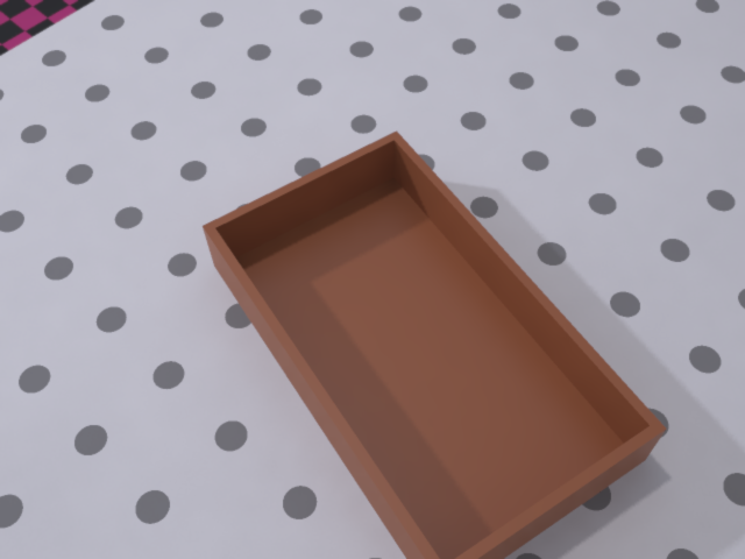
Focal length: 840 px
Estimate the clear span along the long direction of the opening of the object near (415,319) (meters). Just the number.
0.132
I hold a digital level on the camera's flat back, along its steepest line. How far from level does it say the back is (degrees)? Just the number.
34
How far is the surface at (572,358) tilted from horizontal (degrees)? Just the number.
90
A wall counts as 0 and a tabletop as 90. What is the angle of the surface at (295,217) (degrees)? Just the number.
0
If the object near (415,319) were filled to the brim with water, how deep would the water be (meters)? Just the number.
0.021
